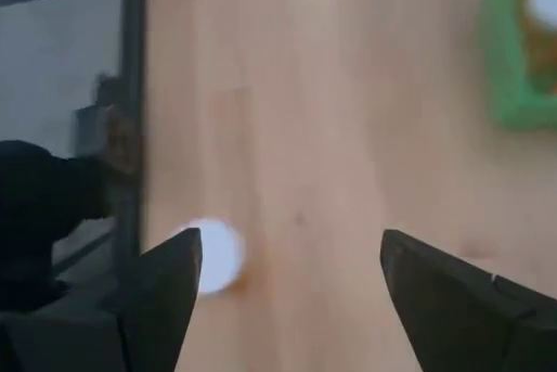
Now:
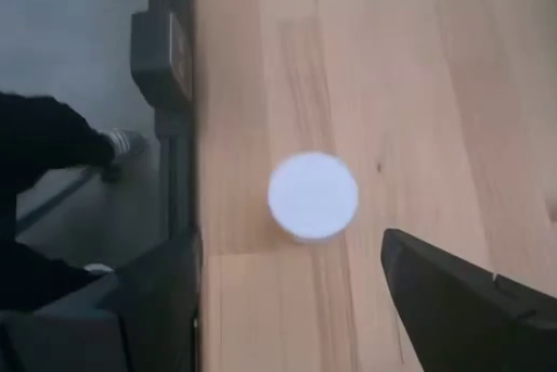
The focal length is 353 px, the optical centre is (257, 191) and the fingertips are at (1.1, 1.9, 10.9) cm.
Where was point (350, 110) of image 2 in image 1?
[274, 169]
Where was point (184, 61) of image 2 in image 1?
[127, 140]
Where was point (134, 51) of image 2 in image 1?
[77, 140]
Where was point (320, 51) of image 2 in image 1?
[248, 119]
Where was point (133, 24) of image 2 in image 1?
[78, 118]
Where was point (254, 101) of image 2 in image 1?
[192, 168]
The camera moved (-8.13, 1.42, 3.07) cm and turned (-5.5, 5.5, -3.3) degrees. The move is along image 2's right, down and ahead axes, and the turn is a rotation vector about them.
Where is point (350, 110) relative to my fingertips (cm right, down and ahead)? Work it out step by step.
Match in image 1: (274, 169)
Lens distortion: small
Corrected for the turn = (274, 169) rotated by (5.5, -5.5, 3.3) degrees = (242, 135)
Shift in x = 242 - 350 = -108 px
Pixels from centre = 242 - 257 = -15 px
Depth = (focal length * move right - pixels from centre * move ahead) / shift = (353 * (-8.13) - (-15) * 3.07) / (-108) = (-2869.89 - (-46.05)) / (-108) = -2823.84 / (-108) = 26.1 cm
Right of the camera = (x - centre x) * depth / focal length = (350 - 257) * 26.1 / 353 = 6.9 cm
Down from the camera = (y - centre y) * depth / focal length = (110 - 191) * 26.1 / 353 = -6.0 cm
From the fingertips = (right, down, depth) - fingertips = (6.9, -6.0, 26.1) - (1.1, 1.9, 10.9) = (5.8, -7.9, 15.2) cm
Between the fingers? no
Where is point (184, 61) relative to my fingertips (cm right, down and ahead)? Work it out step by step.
Match in image 1: (127, 140)
Lens distortion: small
Corrected for the turn = (127, 140) rotated by (5.5, -5.5, 3.3) degrees = (88, 93)
Shift in x = 88 - 184 = -96 px
Pixels from centre = 88 - 257 = -169 px
Depth = (focal length * move right - pixels from centre * move ahead) / shift = (353 * (-8.13) - (-169) * 3.07) / (-96) = (-2869.89 - (-518.83)) / (-96) = -2351.06 / (-96) = 24.5 cm
Right of the camera = (x - centre x) * depth / focal length = (184 - 257) * 24.5 / 353 = -5.1 cm
Down from the camera = (y - centre y) * depth / focal length = (61 - 191) * 24.5 / 353 = -9.0 cm
From the fingertips = (right, down, depth) - fingertips = (-5.1, -9.0, 24.5) - (1.1, 1.9, 10.9) = (-6.2, -10.9, 13.6) cm
Between the fingers? no
